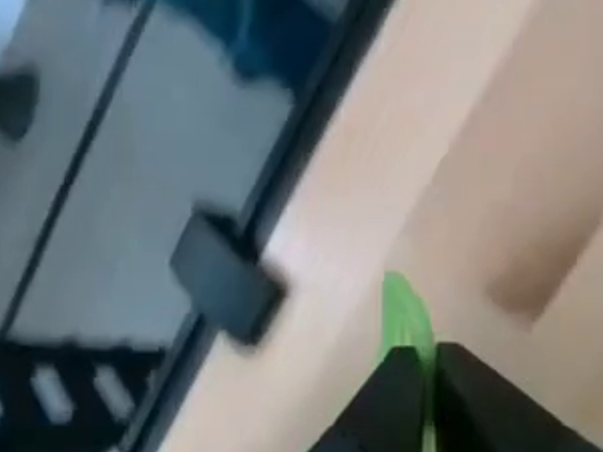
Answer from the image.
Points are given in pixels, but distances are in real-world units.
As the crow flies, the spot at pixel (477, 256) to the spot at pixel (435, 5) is 7.7 centimetres.
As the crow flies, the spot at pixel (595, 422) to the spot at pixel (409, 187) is 8.0 centimetres.
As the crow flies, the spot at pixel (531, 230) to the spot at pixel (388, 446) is 10.3 centimetres.
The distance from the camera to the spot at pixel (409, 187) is 18.5 centimetres.
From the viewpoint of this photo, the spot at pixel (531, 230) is 15.6 centimetres away.
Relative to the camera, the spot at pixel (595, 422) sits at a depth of 13.7 centimetres.
